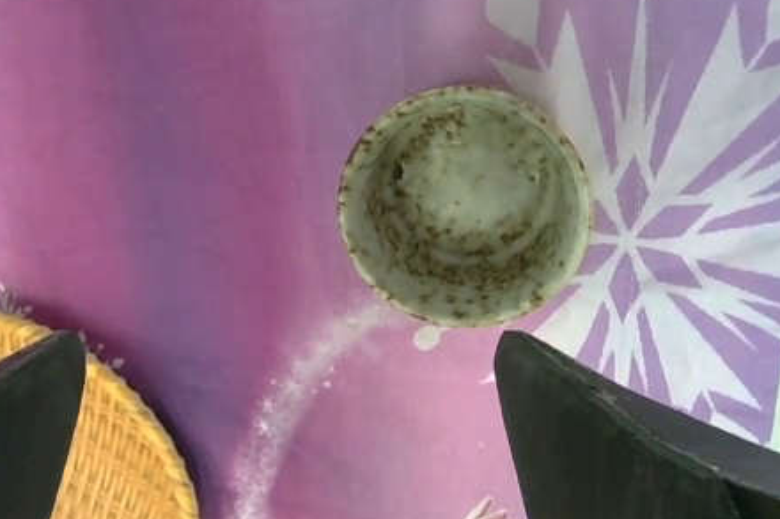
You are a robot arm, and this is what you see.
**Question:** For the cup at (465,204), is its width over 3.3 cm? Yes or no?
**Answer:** yes

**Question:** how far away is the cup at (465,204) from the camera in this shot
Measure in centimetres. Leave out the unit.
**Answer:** 23.0

